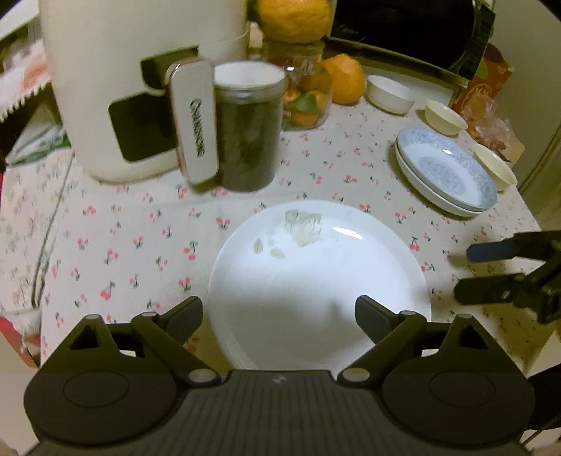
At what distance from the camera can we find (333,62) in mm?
380

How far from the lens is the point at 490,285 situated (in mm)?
123

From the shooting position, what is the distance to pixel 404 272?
200 mm

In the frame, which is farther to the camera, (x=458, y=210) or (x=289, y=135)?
(x=289, y=135)

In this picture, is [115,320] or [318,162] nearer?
[115,320]

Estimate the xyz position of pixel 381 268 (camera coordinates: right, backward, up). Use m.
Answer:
(0.087, -0.207, -0.026)

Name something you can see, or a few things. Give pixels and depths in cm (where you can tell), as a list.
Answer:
- dark jar [245, 129]: 21.0 cm
- white bowl [389, 93]: 40.7 cm
- microwave [403, 27]
- white plate [315, 276]: 21.1 cm
- cherry-print tablecloth [140, 239]: 22.5 cm
- white appliance [140, 81]: 17.3 cm

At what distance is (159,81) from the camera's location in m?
0.182

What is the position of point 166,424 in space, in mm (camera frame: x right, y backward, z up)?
(-24, -41, -39)

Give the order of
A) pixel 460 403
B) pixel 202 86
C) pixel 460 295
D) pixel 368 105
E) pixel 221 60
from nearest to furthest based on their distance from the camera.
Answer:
pixel 460 403 < pixel 460 295 < pixel 202 86 < pixel 221 60 < pixel 368 105

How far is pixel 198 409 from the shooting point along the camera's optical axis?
0.047 meters

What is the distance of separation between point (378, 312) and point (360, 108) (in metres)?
0.452

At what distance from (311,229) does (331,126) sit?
0.741 feet

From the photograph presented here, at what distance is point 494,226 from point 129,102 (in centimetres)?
49.4

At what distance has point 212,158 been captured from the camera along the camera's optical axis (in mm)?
225

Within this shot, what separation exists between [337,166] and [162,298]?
0.249m

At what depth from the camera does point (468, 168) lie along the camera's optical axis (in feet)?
1.108

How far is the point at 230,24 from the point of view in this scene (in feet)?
0.621
